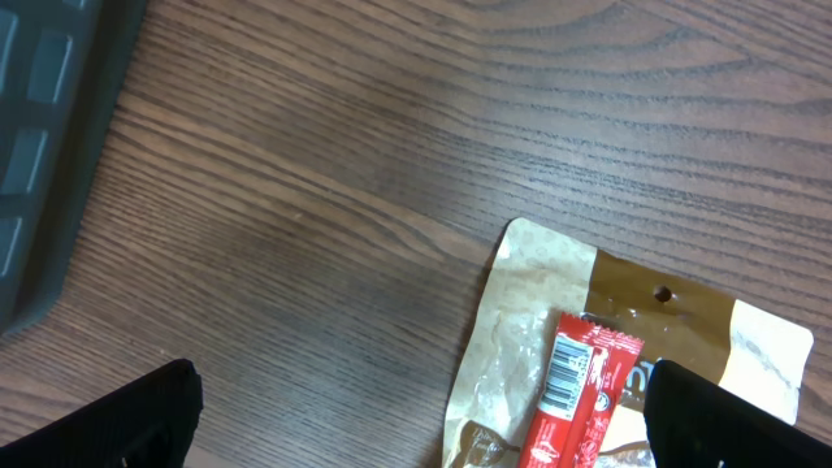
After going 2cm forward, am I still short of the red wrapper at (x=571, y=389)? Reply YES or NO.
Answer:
YES
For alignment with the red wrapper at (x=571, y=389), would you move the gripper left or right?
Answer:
Horizontally, the red wrapper at (x=571, y=389) is offset from the gripper to the right.
